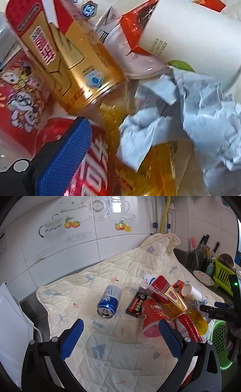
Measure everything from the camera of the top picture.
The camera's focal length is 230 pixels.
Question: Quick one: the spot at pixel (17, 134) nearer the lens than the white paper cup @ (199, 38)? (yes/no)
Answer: No

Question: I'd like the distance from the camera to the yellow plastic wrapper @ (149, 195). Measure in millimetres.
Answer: Roughly 146 millimetres from the viewpoint.

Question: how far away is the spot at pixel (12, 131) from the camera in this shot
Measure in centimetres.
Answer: That's 19.1 centimetres.

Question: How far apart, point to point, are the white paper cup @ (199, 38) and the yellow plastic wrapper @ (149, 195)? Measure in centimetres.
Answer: My estimate is 12.0 centimetres.

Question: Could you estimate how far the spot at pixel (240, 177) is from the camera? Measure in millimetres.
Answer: It's roughly 124 millimetres from the lens.

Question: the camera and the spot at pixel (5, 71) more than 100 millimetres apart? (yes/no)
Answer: Yes

